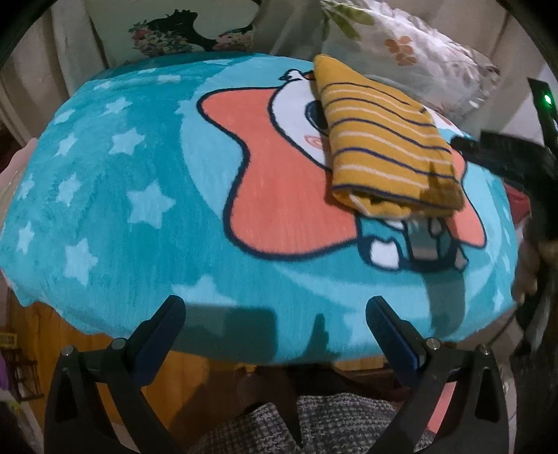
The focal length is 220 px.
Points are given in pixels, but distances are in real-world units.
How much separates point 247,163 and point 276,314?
15.7 cm

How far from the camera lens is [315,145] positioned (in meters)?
0.25

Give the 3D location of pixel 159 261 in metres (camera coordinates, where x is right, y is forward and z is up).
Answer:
(-0.107, 0.176, -0.025)

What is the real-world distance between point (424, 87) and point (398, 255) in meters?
0.45

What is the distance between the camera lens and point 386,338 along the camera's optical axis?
80 millimetres

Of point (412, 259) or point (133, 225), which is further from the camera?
point (412, 259)

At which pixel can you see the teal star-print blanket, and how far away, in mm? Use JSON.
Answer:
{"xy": [115, 196], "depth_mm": 190}

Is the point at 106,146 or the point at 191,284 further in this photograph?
the point at 106,146

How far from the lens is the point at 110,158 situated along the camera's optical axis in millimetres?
205

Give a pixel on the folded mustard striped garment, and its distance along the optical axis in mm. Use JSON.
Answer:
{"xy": [387, 150], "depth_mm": 206}

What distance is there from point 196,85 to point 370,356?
43.8 centimetres

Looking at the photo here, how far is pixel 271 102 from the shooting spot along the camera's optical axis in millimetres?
271

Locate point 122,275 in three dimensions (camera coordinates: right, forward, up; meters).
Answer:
(-0.146, 0.164, -0.039)

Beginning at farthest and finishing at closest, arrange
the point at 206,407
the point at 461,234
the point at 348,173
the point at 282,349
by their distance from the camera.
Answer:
the point at 206,407 > the point at 461,234 > the point at 348,173 > the point at 282,349

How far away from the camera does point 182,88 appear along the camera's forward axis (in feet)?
0.87

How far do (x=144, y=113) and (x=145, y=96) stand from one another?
52 millimetres

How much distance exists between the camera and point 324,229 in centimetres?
21.1

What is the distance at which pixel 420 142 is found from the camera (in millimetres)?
222

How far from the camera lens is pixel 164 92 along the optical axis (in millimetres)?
259
